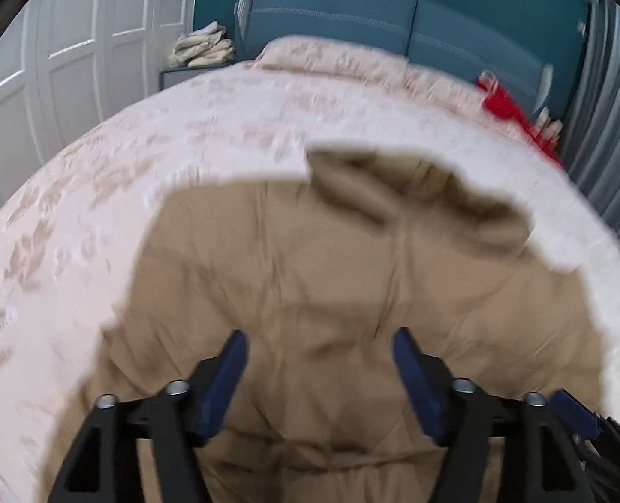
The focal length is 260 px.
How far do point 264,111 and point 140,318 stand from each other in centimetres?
49.1

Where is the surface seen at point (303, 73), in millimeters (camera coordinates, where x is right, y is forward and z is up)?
(-36, 943, 752)

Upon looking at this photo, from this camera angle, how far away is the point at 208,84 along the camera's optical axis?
69.7cm

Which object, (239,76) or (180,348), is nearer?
(180,348)

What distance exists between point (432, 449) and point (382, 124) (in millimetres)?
605

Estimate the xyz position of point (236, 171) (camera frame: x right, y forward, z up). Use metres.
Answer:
(-0.094, 0.320, 0.103)

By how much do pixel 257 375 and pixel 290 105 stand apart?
595 millimetres

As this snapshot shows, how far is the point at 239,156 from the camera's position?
1.143ft

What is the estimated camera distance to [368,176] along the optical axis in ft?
0.857

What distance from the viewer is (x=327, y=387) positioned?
13.2 cm

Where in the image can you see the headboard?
(405, 23)

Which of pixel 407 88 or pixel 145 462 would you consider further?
pixel 407 88

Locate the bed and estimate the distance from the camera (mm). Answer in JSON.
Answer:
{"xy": [190, 129], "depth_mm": 411}

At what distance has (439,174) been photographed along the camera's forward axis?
0.276m

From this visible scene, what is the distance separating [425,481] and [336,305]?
0.127m

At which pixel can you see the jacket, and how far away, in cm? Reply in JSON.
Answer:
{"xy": [341, 288], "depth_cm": 18.5}

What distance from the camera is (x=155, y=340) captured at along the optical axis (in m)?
0.144

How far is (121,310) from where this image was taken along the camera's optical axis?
17.0 centimetres

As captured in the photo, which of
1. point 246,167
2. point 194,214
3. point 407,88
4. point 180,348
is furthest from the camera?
point 407,88

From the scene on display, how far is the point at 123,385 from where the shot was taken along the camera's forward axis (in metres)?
0.119
